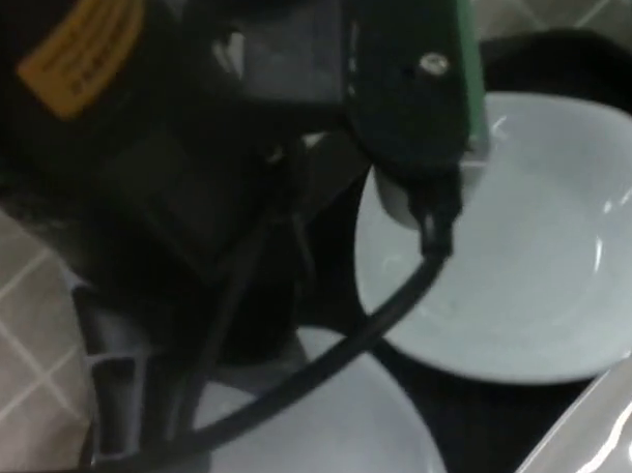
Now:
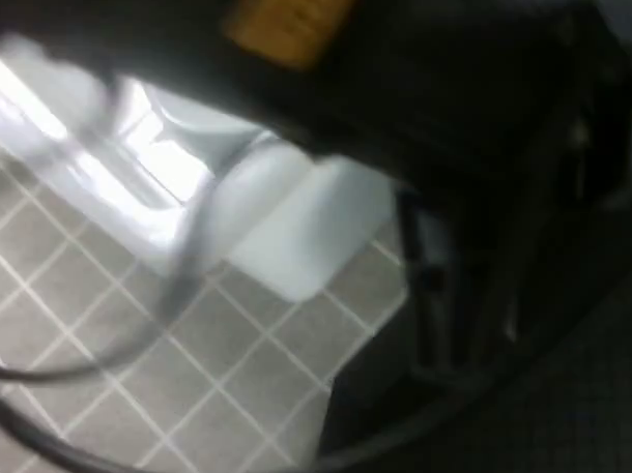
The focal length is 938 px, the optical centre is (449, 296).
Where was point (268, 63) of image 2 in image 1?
moved
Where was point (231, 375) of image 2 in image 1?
[1, 294]
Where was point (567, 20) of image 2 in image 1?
moved
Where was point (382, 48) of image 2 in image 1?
moved
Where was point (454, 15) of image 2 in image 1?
moved
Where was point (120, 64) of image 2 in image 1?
moved
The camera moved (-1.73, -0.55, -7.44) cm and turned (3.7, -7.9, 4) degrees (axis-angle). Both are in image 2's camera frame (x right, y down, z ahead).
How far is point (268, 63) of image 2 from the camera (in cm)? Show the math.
In image 1: it moved, so can't triangulate
Depth by eye ≈ 18.0 cm
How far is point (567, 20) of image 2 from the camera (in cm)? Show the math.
In image 1: it moved, so can't triangulate
Depth by eye ≈ 21.4 cm
